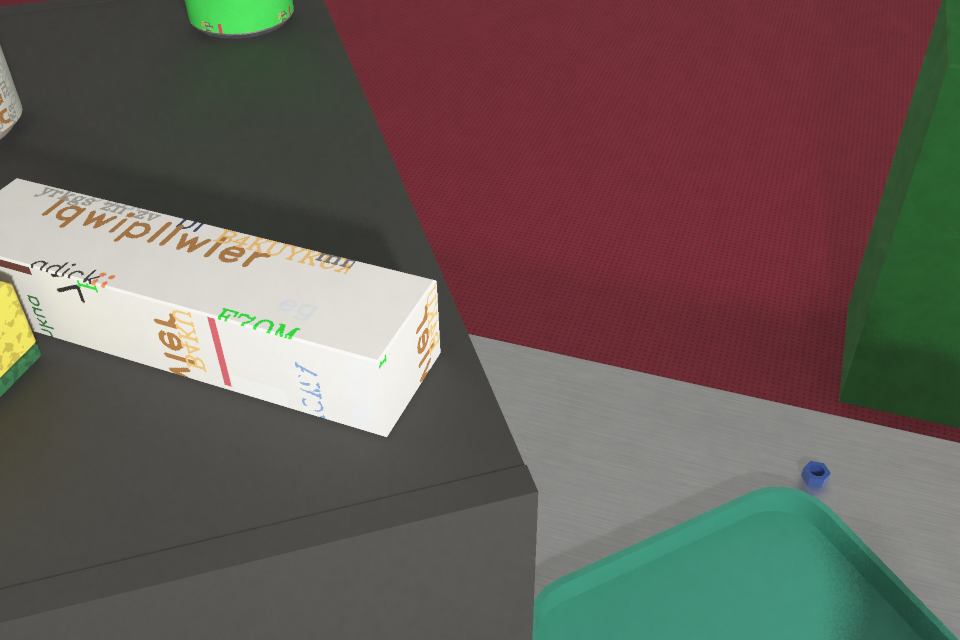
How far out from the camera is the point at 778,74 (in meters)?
3.10

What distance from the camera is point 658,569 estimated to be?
748 millimetres

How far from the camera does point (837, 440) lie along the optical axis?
0.85m

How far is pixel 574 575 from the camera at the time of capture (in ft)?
2.35

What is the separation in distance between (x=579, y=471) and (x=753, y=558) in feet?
0.52

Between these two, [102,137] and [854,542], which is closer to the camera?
[102,137]

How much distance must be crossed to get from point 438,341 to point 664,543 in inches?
17.19

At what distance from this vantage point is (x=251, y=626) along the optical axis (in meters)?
0.33

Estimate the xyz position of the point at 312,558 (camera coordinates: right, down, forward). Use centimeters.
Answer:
(-5.5, 7.8, 31.6)

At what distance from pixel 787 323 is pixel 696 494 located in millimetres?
1476

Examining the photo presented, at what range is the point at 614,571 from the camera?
0.74 meters

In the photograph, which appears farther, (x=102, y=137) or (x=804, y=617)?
(x=804, y=617)

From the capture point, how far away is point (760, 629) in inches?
27.88

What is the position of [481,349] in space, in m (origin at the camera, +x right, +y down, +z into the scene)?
(0.001, 0.029, 0.946)

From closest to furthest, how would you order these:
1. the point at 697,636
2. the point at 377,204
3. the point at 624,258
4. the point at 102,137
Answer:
the point at 377,204 → the point at 102,137 → the point at 697,636 → the point at 624,258

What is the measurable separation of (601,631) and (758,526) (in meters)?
0.16

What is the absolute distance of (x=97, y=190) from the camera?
47.3 centimetres
